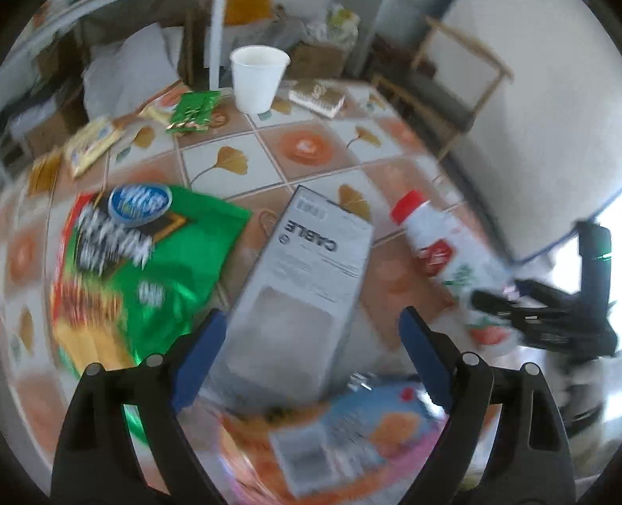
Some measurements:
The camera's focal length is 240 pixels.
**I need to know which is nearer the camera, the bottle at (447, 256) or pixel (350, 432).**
It's pixel (350, 432).

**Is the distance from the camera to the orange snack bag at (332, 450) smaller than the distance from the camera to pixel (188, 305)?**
yes

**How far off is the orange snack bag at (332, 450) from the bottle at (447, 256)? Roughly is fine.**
Around 18 centimeters.

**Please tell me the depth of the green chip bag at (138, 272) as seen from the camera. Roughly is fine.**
About 13 centimeters from the camera.

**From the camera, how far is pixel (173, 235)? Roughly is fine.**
The depth is 16 centimeters.

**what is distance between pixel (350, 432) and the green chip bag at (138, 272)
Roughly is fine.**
My estimate is 17 centimeters.

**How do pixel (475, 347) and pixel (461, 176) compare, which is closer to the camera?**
It's pixel (475, 347).

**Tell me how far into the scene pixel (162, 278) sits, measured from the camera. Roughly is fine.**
That's 14 centimeters.

